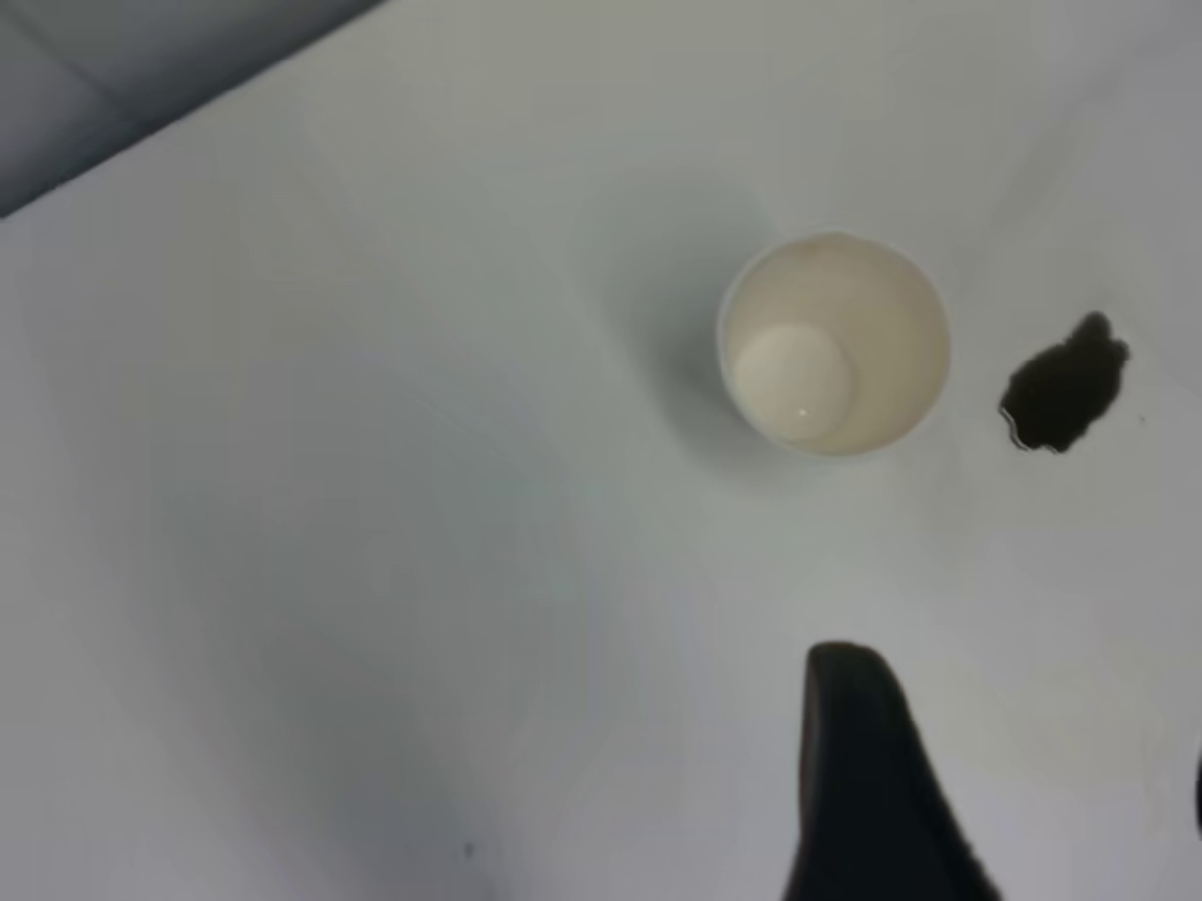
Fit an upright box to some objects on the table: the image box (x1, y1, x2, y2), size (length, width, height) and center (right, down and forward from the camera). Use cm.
1. white paper cup: [717, 233, 950, 458]; [9.4, 9.1, 5.1]; [10.2, -4.5, 52.3] cm

